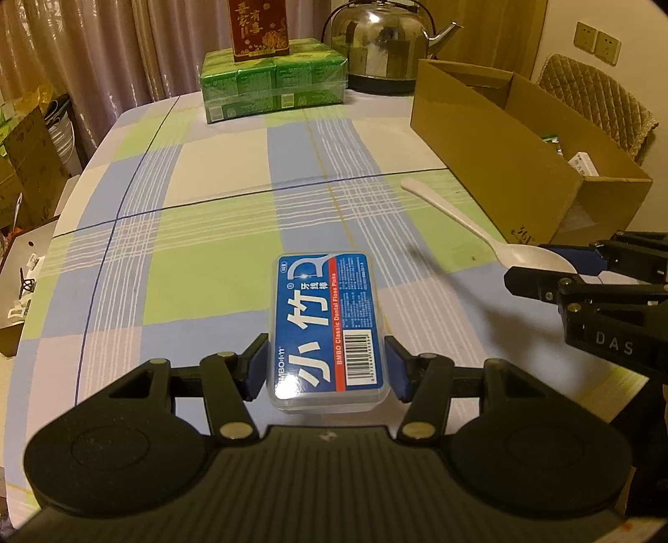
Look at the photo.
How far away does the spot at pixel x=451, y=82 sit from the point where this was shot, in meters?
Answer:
0.33 m from the camera.
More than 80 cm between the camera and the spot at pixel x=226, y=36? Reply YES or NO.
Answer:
YES.
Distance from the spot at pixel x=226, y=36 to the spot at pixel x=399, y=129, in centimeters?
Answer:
Just about 124 cm.
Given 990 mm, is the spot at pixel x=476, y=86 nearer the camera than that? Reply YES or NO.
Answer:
YES.
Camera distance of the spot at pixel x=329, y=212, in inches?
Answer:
Looks like 14 in.
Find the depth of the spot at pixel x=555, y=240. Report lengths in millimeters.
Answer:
Roughly 250 mm from the viewpoint.
